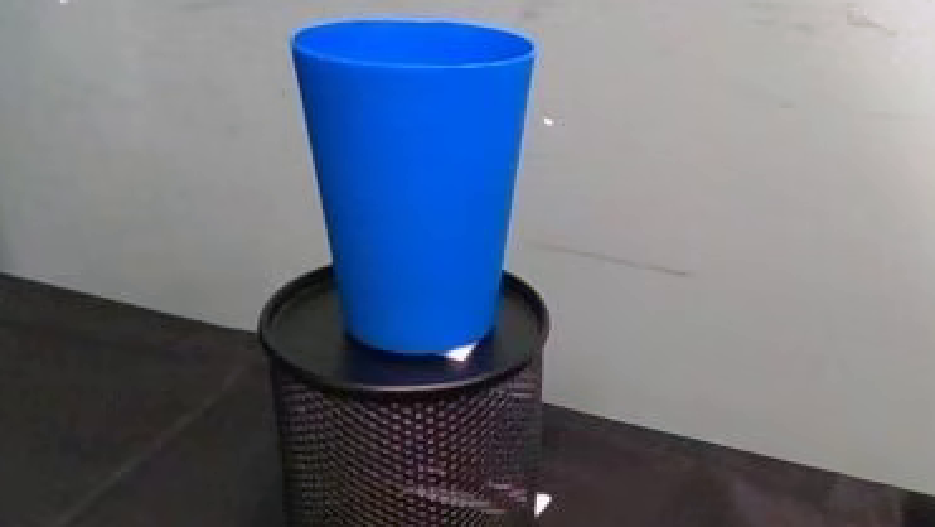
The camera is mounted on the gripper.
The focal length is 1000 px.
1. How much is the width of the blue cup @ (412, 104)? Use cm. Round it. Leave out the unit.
5
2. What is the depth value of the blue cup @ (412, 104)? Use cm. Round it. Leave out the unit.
23
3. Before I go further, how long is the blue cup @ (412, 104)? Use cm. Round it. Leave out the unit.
9
